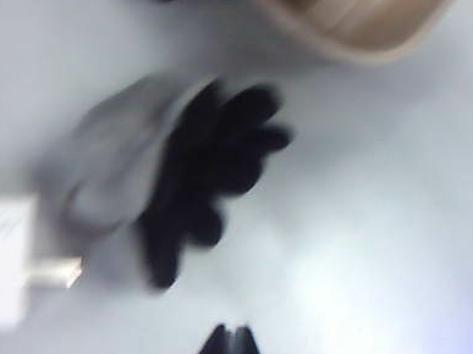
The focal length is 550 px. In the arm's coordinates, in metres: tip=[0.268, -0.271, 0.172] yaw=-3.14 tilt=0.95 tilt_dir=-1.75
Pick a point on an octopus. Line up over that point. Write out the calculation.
Octopus: pixel (172, 166)
Spot straight below the gripper: (166, 348)
Offset right in the image ≈ -0.010 m
Offset up in the image ≈ 0.055 m
Image right, in the arm's axes = (cos(yaw), sin(yaw)) = (cos(-3.14), sin(-3.14)) = (-1.000, -0.002)
Image up, in the arm's axes = (-sin(yaw), cos(yaw)) = (0.002, -1.000)
Move = offset right · image right + offset up · image up = -0.010 · (-1.000, -0.002) + 0.055 · (0.002, -1.000) = (0.010, -0.055) m
Target = tip + move = (0.268, -0.271) + (0.010, -0.055) = (0.278, -0.326) m
Distance to move = √(0.010² + (-0.055)²) = 0.056 m
Already lined up (within 0.02 m)? 0.056 ≥ 0.02, so no
